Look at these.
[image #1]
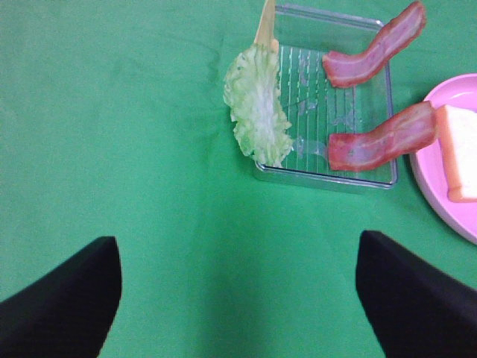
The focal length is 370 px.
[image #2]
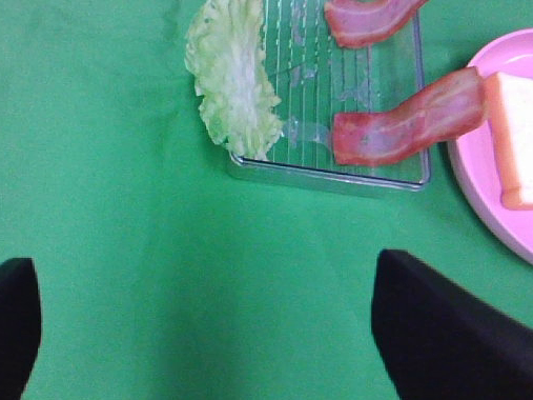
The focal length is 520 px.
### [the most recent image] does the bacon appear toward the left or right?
right

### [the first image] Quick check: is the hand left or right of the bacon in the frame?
left

